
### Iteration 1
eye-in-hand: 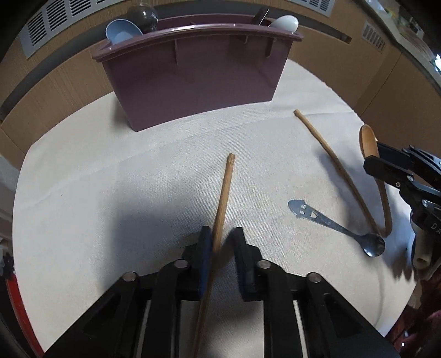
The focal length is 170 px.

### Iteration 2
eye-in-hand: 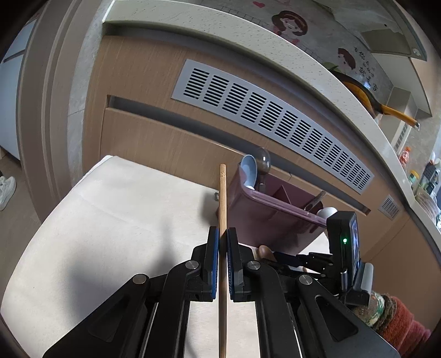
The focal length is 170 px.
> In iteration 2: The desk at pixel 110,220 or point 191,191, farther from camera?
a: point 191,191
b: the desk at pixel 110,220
a
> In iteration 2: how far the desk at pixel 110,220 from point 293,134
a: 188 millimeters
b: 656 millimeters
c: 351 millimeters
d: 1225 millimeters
c
